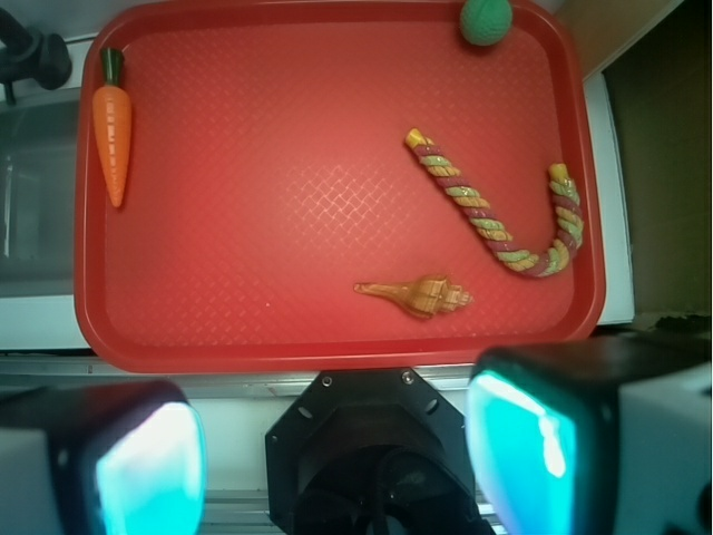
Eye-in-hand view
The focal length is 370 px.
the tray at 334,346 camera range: 28 centimeters.
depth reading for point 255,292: 28 centimeters.
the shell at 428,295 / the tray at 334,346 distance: 8 centimeters.
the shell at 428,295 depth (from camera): 26 centimeters.
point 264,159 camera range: 29 centimeters.
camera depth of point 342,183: 29 centimeters.
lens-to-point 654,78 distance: 27 centimeters.
